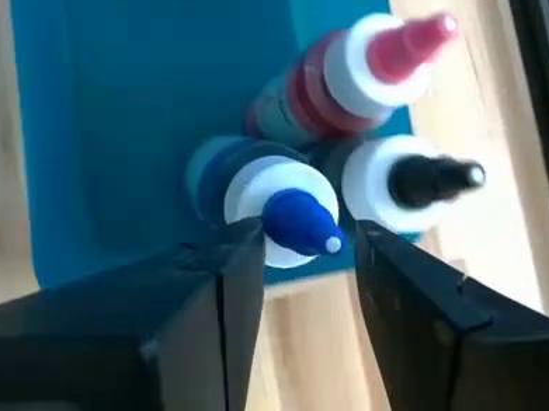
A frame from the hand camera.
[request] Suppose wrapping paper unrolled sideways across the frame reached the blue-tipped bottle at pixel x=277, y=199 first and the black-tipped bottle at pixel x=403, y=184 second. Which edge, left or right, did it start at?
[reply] Left.
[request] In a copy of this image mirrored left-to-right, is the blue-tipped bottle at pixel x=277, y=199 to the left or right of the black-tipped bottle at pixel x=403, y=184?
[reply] Right.
